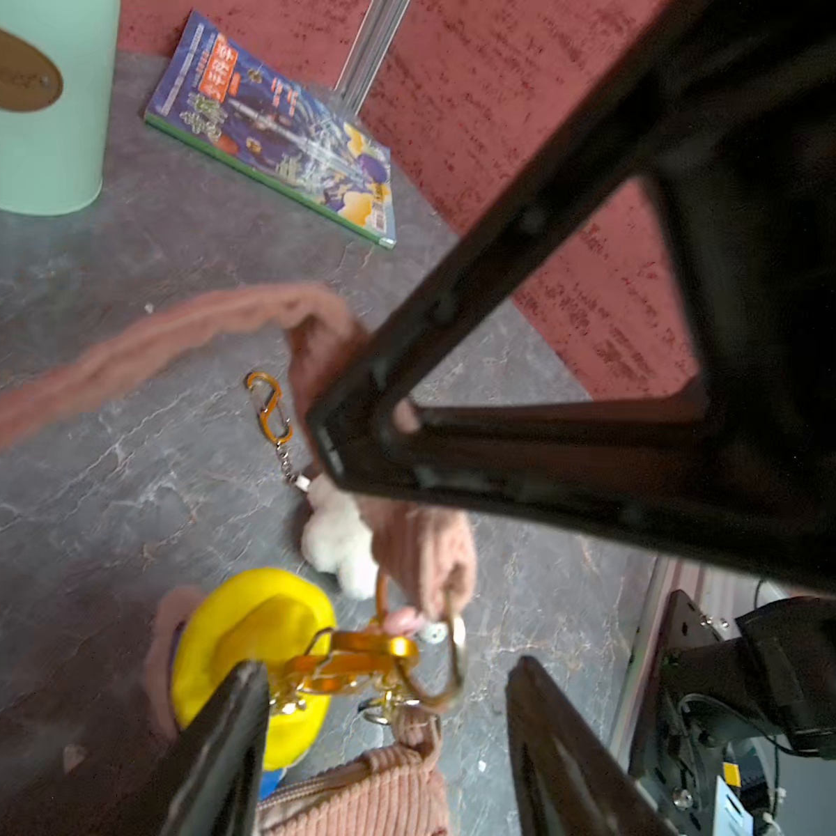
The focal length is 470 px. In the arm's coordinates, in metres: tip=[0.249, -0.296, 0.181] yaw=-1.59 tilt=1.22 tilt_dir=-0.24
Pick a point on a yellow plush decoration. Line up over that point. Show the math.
Yellow plush decoration: at (262, 616)
Going straight down, the gripper lands at: (185, 763)
Offset right in the picture ≈ -0.009 m (as if seen from straight overhead; perspective puts the point's pixel right of the landing spot)
Offset up in the picture ≈ 0.028 m
Picture right, in the arm's axes = (cos(yaw), sin(yaw)) = (cos(-1.59), sin(-1.59)) = (-0.019, -1.000)
Picture up, in the arm's axes = (-sin(yaw), cos(yaw)) = (1.000, -0.019)
Move = offset right * picture right + offset up * picture up = -0.009 * (-0.019, -1.000) + 0.028 * (1.000, -0.019) = (0.028, 0.008) m
Target = tip + move = (0.249, -0.296) + (0.028, 0.008) = (0.277, -0.288) m
Distance to move = sqrt(0.028^2 + 0.008^2) = 0.029 m
Lined up before the move (within 0.02 m)? 0.029 >= 0.02, so no
